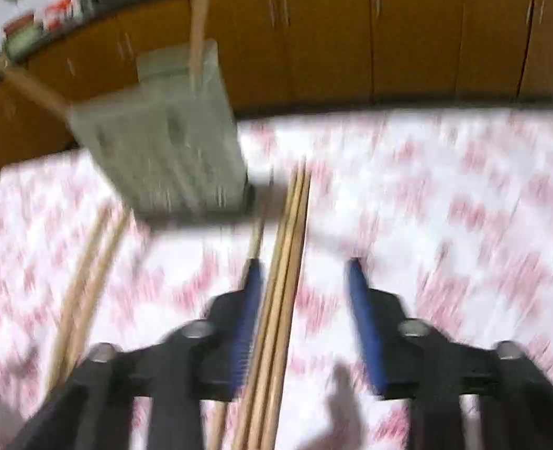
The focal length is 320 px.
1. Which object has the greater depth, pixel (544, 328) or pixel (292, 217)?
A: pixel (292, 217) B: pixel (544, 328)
A
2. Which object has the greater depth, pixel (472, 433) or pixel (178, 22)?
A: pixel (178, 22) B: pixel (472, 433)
A
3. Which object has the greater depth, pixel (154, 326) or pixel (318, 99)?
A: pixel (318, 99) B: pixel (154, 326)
A
